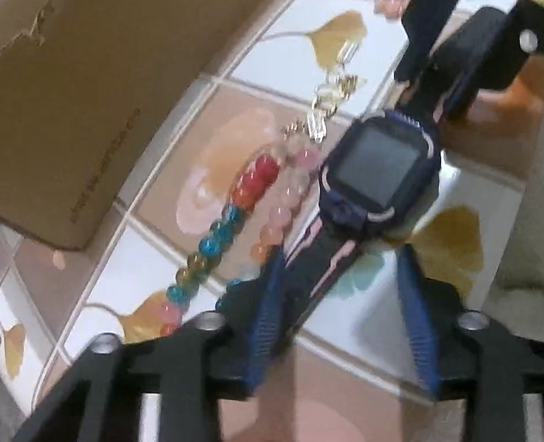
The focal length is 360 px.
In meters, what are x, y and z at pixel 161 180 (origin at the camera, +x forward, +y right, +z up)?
(0.196, -0.063, 0.021)

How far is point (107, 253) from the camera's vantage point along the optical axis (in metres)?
0.193

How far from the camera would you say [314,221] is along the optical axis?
0.150 m

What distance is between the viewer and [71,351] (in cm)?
18.0

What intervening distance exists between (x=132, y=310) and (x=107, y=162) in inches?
3.24

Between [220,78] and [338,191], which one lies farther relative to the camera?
[220,78]

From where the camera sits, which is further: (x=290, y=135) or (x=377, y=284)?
(x=290, y=135)

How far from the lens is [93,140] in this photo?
175 mm

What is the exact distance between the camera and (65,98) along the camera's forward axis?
14.9 centimetres

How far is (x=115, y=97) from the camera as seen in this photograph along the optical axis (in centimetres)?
17.5

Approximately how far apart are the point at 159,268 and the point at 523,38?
0.622 feet

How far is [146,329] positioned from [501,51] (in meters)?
0.198

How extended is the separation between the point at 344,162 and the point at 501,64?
0.243 ft

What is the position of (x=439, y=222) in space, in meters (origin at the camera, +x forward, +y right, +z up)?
(0.135, 0.068, -0.002)

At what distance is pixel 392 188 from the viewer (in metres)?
0.131

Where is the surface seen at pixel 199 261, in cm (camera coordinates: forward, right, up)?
(16.3, -3.4, -1.9)

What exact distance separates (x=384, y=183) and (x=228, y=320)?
81mm

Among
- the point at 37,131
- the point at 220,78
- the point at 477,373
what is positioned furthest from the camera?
the point at 220,78

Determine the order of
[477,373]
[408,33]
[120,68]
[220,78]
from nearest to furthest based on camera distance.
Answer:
[477,373] < [408,33] < [120,68] < [220,78]

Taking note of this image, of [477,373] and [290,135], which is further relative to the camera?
[290,135]

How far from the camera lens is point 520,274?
5.76 inches

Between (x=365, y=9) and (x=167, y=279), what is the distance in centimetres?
19.6

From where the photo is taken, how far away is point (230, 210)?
0.165 metres
